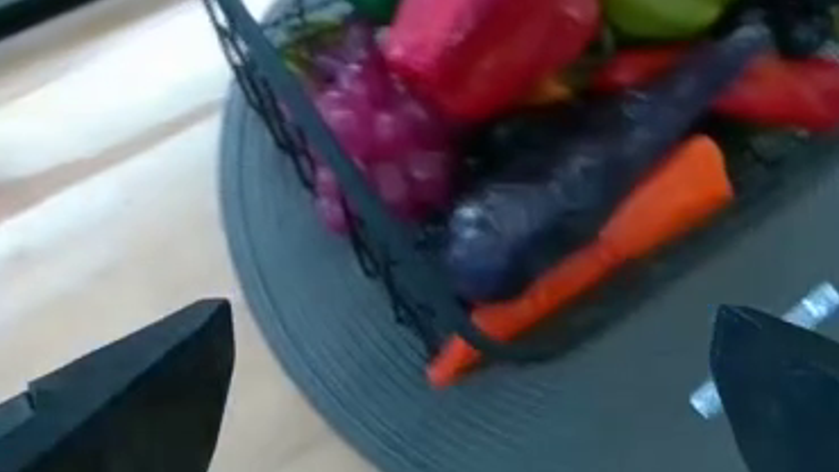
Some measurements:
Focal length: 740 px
Would an arrow drawn from the gripper pointing toward the carrot aim to the right or left?
right

Which way should the carrot slide to reach the farther side edge of the photo, left or right?
left

